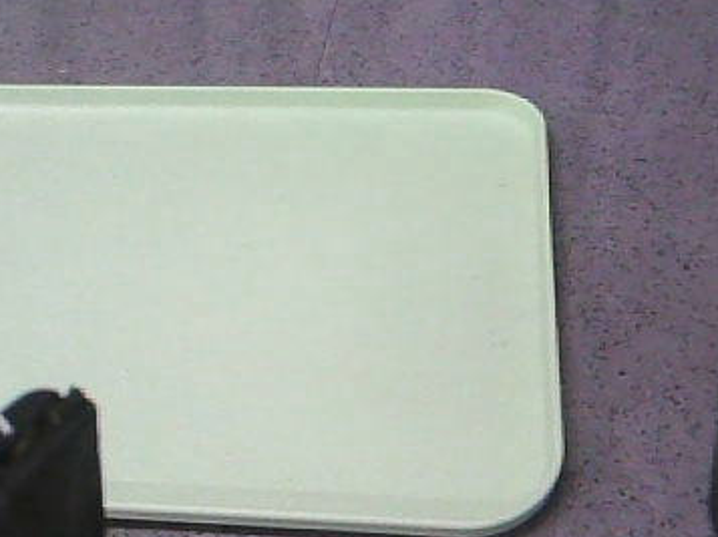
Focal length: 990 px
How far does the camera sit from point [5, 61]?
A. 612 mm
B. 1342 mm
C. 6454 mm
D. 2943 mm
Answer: A
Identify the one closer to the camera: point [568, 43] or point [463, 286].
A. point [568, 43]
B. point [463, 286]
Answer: B
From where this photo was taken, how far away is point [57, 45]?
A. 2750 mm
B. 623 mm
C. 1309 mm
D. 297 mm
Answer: B
